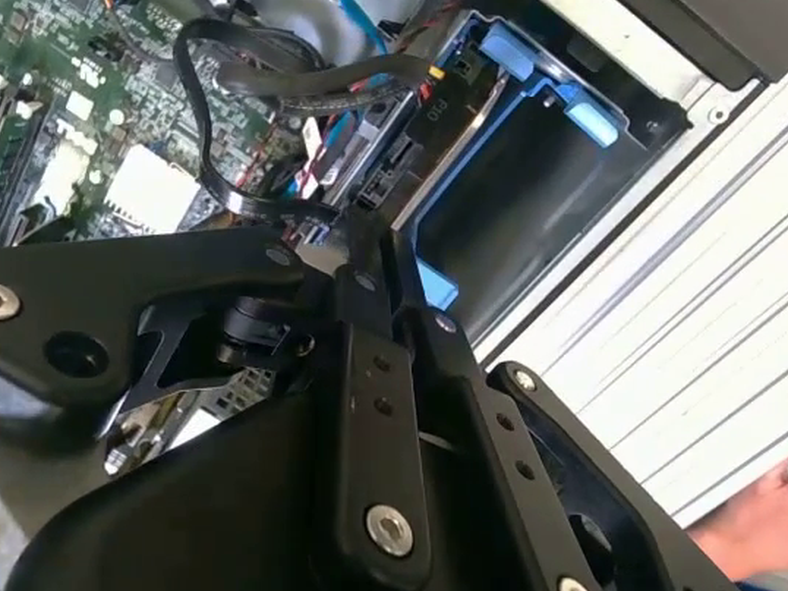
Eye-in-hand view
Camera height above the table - 33.3 centimeters
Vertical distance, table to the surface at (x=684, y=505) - 0.0 centimeters
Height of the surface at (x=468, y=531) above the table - 27.4 centimeters
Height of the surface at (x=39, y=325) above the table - 27.6 centimeters
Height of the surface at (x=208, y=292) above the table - 25.0 centimeters
